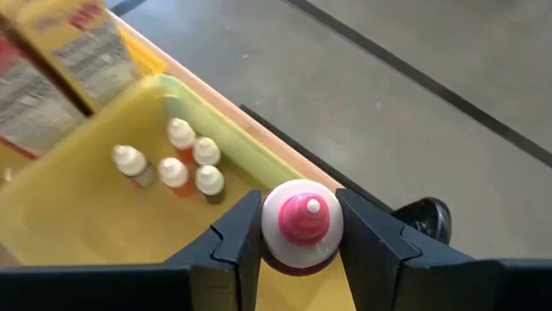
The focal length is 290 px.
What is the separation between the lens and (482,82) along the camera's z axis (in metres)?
1.417

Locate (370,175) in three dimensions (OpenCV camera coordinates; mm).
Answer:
(374, 80, 1158)

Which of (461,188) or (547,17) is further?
(547,17)

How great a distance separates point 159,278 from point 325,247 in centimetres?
6.4

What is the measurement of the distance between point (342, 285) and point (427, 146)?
1200 millimetres

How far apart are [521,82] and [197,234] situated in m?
1.825

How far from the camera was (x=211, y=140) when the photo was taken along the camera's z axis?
0.650ft

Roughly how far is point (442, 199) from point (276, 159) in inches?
46.43

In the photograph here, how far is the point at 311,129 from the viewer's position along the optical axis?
4.006 ft

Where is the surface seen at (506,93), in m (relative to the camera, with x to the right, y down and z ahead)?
(1.120, -0.298, 1.397)

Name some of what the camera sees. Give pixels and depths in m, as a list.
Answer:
- pink-capped bottle [302, 219]: 0.084 m

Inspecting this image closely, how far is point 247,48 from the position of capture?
54.22 inches

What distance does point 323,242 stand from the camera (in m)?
0.089

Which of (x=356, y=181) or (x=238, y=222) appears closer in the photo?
(x=238, y=222)

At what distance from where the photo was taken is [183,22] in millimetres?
1421

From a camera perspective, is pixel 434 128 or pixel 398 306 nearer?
pixel 398 306

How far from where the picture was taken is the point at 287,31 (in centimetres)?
144.4

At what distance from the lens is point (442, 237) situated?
0.618 ft
